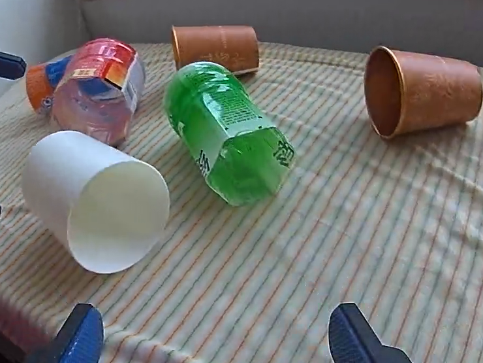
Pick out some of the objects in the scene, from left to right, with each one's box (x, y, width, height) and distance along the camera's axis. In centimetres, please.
1. white cup: [22, 130, 148, 144], 23.1 cm
2. clear plastic bottle: [52, 38, 94, 107], 33.2 cm
3. green plastic bottle: [164, 62, 131, 144], 25.1 cm
4. brown cup: [172, 26, 87, 49], 38.4 cm
5. brown cup: [364, 46, 119, 93], 25.1 cm

